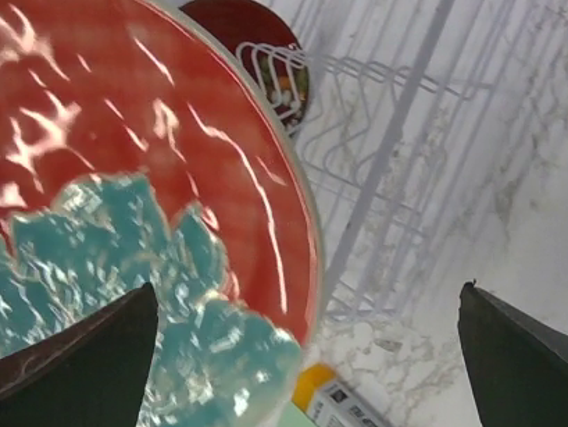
The small dark red plate near (243, 36) further away than the surface at (460, 269)? Reply YES or NO. YES
How far from the camera would you say the surface at (311, 110) is? Reply in plain English. The surface at (311, 110) sits about 545 mm away.
How far away does the surface at (97, 416) sit from the point where this was shot? Reply in plain English. Around 109 mm.
Tell me how far into the scene the surface at (156, 4) sits, measured from the camera. Reply in plain English. I'd say 176 mm.
What depth would a depth sensor at the camera report for the surface at (136, 319)? Reply in plain English. 133 mm, roughly.
